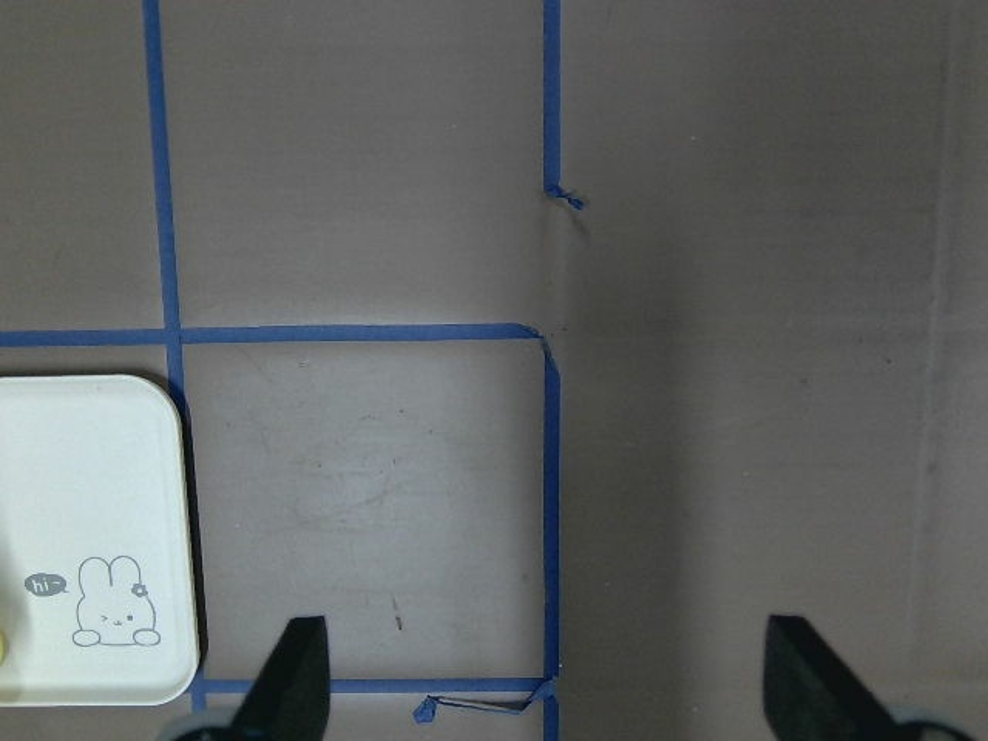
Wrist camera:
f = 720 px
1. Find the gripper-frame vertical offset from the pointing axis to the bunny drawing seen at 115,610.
13.6 cm down
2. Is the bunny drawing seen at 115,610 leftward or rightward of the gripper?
Left
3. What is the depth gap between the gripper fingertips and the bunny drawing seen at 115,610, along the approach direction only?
30.2 cm
